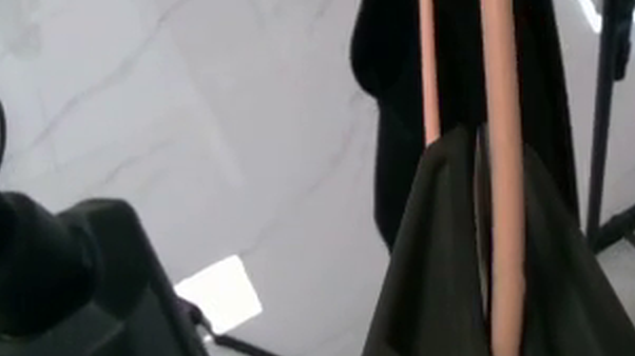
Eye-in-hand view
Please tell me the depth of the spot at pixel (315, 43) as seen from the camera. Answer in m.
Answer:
1.86 meters.
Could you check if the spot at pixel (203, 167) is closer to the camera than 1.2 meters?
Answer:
No.
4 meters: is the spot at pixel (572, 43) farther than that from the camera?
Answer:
No.
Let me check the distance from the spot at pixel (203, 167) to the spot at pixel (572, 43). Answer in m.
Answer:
0.95 meters.
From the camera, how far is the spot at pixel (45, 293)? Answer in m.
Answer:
0.48 meters.
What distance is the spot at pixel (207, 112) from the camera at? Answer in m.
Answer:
1.80 meters.
